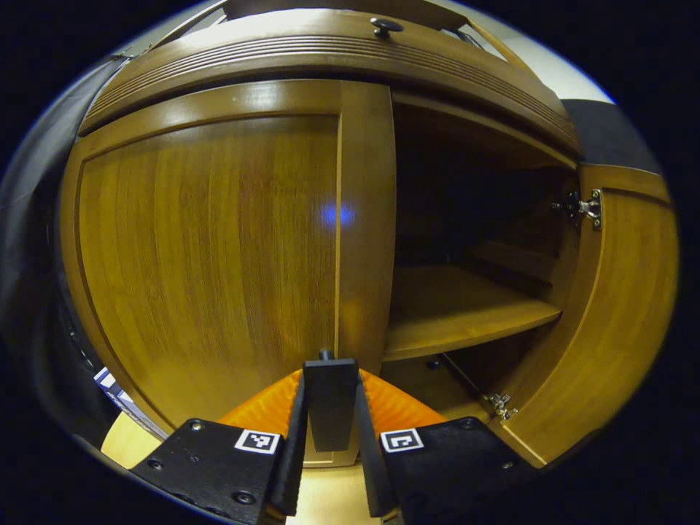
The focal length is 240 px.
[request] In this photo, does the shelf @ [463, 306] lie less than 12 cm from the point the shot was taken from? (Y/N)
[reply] N
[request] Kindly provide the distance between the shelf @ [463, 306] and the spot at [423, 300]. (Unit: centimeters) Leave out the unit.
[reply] 5.2
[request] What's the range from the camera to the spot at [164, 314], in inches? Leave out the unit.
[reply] 4.5
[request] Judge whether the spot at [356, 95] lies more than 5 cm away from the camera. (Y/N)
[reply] Y
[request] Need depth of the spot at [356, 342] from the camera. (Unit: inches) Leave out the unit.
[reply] 5.6
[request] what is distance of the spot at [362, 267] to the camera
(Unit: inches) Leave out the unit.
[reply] 5.0
